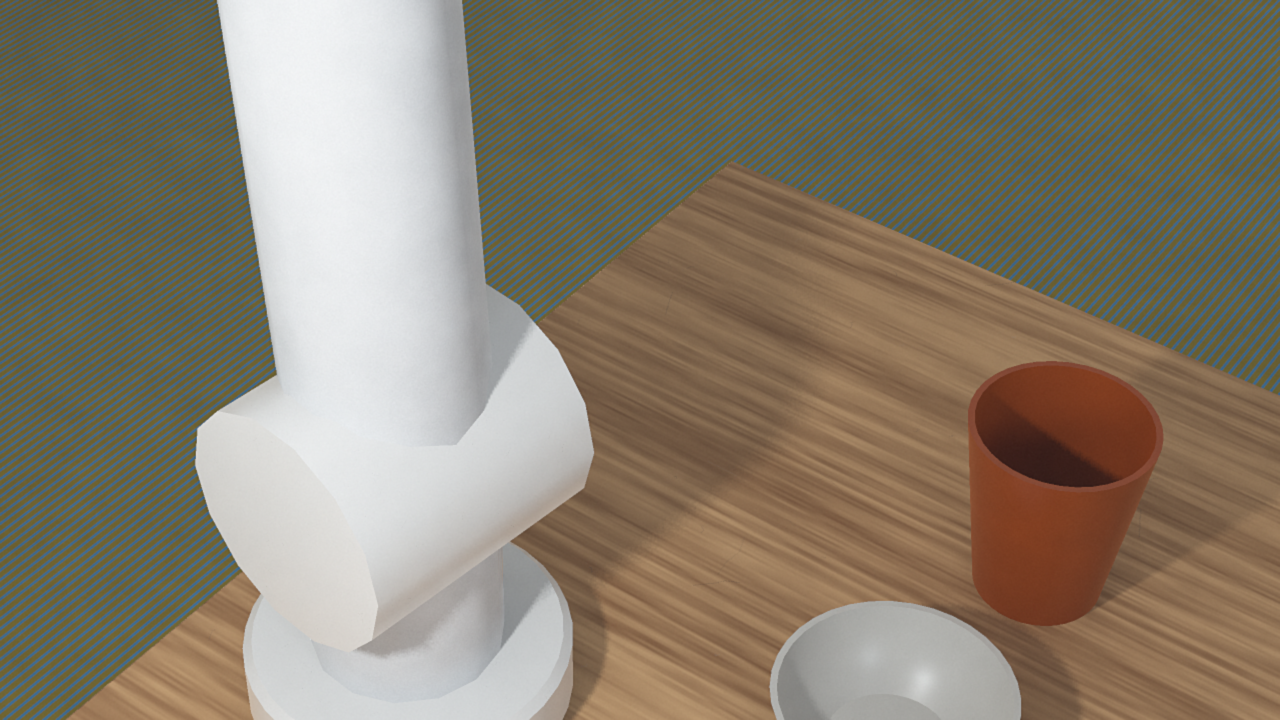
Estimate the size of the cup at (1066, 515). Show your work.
True size ≈ 11.7 cm
Endpoints: (1066, 362), (1066, 622)
Apparent size = 622 - 362 = 260 px
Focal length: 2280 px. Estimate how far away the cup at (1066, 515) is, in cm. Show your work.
Depth = focal length * true size / apparent size = 2280 * 11.7 / 260 = 102.6 cm
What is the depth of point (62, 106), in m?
2.900
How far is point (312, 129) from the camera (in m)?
0.768
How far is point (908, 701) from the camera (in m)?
0.993
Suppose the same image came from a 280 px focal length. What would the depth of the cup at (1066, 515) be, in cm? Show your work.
Depth = focal length * true size / apparent size = 280 * 11.7 / 260 = 12.6 cm
